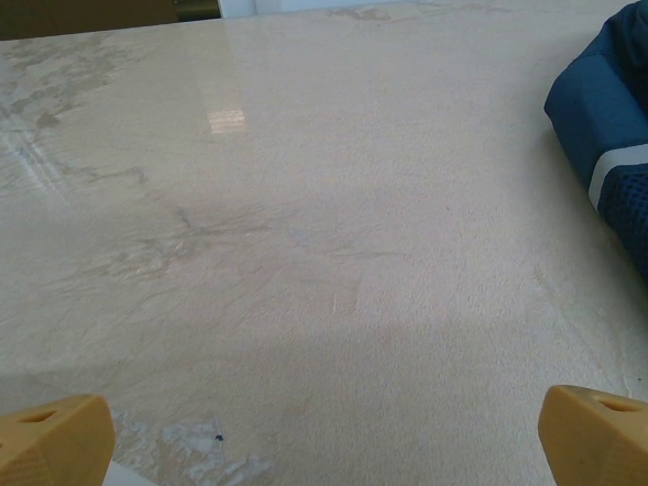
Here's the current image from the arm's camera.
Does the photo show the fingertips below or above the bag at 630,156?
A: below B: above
A: below
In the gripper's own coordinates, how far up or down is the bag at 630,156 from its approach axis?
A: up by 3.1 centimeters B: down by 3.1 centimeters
A: up by 3.1 centimeters
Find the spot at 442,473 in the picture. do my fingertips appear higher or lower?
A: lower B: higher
B: higher
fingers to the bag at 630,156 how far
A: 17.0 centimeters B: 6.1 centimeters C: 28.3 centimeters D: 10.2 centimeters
A: 17.0 centimeters
